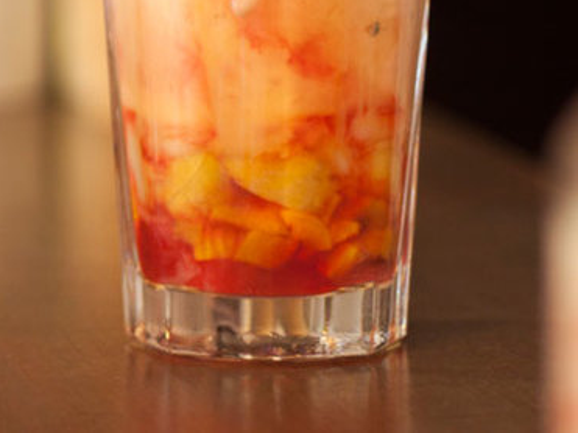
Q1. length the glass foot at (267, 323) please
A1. 6.4 cm.

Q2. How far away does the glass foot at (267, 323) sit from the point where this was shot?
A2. 64.2 cm.

